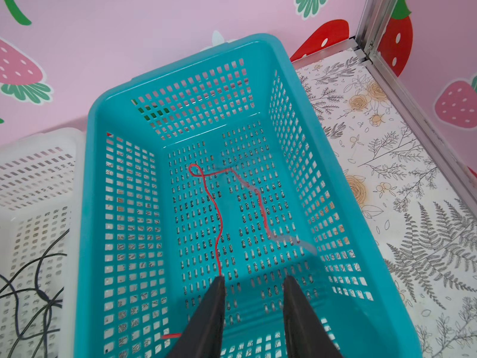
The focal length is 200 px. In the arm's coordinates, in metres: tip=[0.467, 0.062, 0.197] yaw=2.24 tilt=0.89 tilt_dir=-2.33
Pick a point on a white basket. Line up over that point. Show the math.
White basket: pixel (26, 177)
Where the gripper would land: (275, 275)
Gap right in the image ≈ -0.353 m
Gap up in the image ≈ 0.125 m
Image right, in the arm's axes = (cos(yaw), sin(yaw)) = (cos(2.24), sin(2.24)) = (-0.620, 0.784)
Image up, in the arm's axes = (-sin(yaw), cos(yaw)) = (-0.784, -0.620)
Move = gap right × image right + gap up × image up = -0.353 × (-0.620, 0.784) + 0.125 × (-0.784, -0.620) = (0.121, -0.354) m
Goal = tip + move = (0.467, 0.062) + (0.121, -0.354) = (0.588, -0.292) m
Length of the move = √(0.121² + (-0.354)²) = 0.374 m
Lined up before moving (within 0.02 m)? 0.374 ≥ 0.02, so no
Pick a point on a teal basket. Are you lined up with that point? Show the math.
Teal basket: pixel (218, 111)
Where the gripper would land: (275, 275)
Gap right in the image ≈ -0.076 m
Gap up in the image ≈ 0.223 m
Image right, in the arm's axes = (cos(yaw), sin(yaw)) = (cos(2.24), sin(2.24)) = (-0.620, 0.784)
Image up, in the arm's axes = (-sin(yaw), cos(yaw)) = (-0.784, -0.620)
Move = gap right × image right + gap up × image up = -0.076 × (-0.620, 0.784) + 0.223 × (-0.784, -0.620) = (-0.128, -0.198) m
Goal = tip + move = (0.467, 0.062) + (-0.128, -0.198) = (0.339, -0.136) m
Length of the move = √((-0.128)² + (-0.198)²) = 0.236 m
Lined up (within 0.02 m)? 0.236 ≥ 0.02, so no
